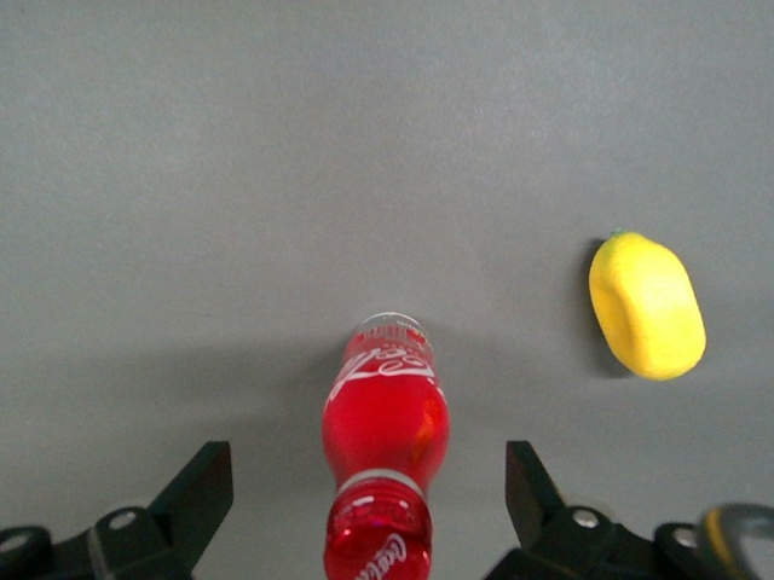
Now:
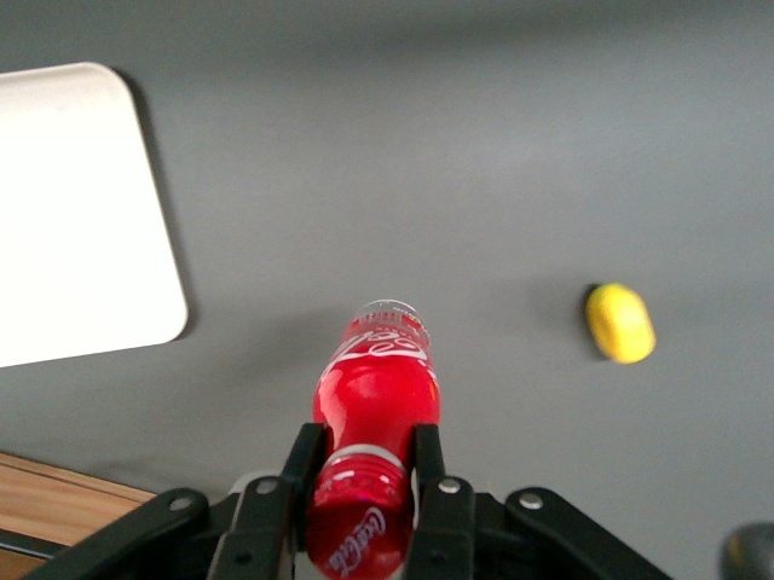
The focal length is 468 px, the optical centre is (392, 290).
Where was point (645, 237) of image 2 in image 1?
[689, 164]
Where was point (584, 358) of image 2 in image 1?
[579, 371]
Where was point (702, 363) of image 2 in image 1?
out of view
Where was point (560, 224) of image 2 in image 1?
[541, 129]
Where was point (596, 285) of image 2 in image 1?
[603, 240]
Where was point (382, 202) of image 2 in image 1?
[236, 71]
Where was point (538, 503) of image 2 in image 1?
on the gripper
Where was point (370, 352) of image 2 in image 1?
moved
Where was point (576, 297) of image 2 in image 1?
[566, 262]
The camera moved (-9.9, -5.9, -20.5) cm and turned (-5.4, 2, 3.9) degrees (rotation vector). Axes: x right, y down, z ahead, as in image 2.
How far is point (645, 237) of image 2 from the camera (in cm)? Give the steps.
Match in image 1: (689, 164)
Lens distortion: small
Without the rotation = (689, 164) rotated by (5.4, -2, -3.9) degrees = (665, 99)
Disparity in y = 99 - 237 = -138 px
Pixels from centre = 99 - 290 = -191 px
Depth = (focal length * move down - pixels from centre * move ahead) / disparity = (468 * (-5.9) - (-191) * (-20.5)) / (-138) = (-2761.2 - 3915.5) / (-138) = -6676.7 / (-138) = 48.4 cm
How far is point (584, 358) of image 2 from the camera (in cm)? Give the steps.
Match in image 1: (579, 371)
Lens distortion: small
Without the rotation = (579, 371) rotated by (5.4, -2, -3.9) degrees = (562, 313)
Disparity in y = 313 - 358 = -45 px
Pixels from centre = 313 - 290 = 23 px
Depth = (focal length * move down - pixels from centre * move ahead) / disparity = (468 * (-5.9) - 23 * (-20.5)) / (-45) = (-2761.2 - (-471.5)) / (-45) = -2289.7 / (-45) = 50.9 cm
